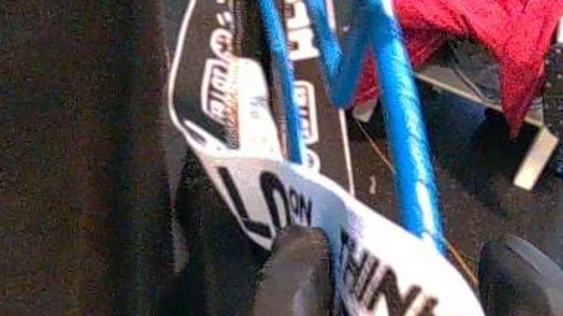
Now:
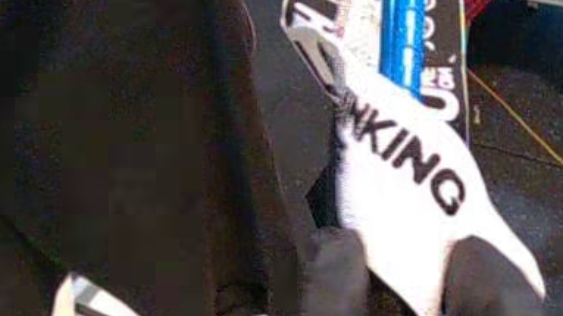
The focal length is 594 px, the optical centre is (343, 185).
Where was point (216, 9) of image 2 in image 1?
[139, 43]
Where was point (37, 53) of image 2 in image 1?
out of view
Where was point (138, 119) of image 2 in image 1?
[24, 144]
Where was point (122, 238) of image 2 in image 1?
out of view
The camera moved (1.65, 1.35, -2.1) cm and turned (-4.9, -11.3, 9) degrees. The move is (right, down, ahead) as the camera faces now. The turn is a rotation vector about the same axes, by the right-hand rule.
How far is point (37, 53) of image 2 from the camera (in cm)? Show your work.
Same point in image 1: out of view, so can't triangulate
Depth ≈ 34.7 cm
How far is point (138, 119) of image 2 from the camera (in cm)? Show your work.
Same point in image 1: (24, 144)
Lens distortion: small
Without the rotation = (24, 144) rotated by (4.9, 11.3, -9) degrees = (154, 136)
Shift in y = 136 - 119 = 17 px
Pixels from centre = 136 - 185 = -49 px
Depth = (focal length × move down - pixels from centre × move ahead) / shift = (594 × 1.35 - (-49) × (-2.1)) / 17 = (801.9 - 102.9) / 17 = 699 / 17 = 41.1 cm
